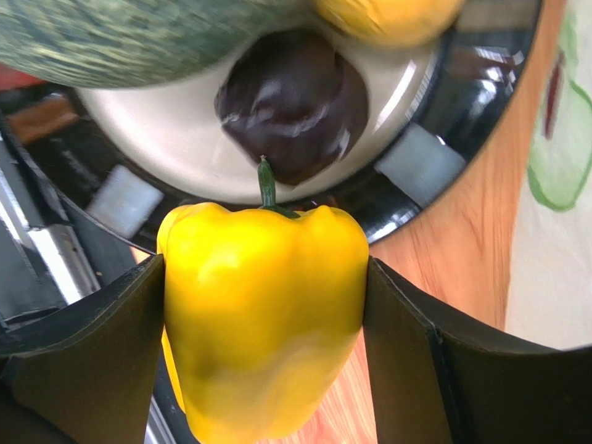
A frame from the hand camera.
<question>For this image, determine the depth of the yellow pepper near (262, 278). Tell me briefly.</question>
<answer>Seen from the camera, the yellow pepper near (262, 278) lies at a depth of 11.1 cm.</answer>
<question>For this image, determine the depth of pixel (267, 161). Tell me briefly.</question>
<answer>Seen from the camera, pixel (267, 161) lies at a depth of 15.0 cm.</answer>
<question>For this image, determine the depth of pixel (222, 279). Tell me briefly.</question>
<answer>Seen from the camera, pixel (222, 279) lies at a depth of 11.0 cm.</answer>
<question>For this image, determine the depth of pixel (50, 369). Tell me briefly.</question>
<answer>Seen from the camera, pixel (50, 369) lies at a depth of 6.5 cm.</answer>
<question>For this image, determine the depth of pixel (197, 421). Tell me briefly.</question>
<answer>Seen from the camera, pixel (197, 421) lies at a depth of 13.1 cm.</answer>
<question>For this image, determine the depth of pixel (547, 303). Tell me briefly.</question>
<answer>Seen from the camera, pixel (547, 303) lies at a depth of 24.3 cm.</answer>
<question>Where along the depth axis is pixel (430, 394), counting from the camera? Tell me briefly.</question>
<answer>Looking through the camera, pixel (430, 394) is about 8.2 cm away.</answer>
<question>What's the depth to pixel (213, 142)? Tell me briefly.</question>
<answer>From where the picture was taken, pixel (213, 142) is about 18.4 cm away.</answer>
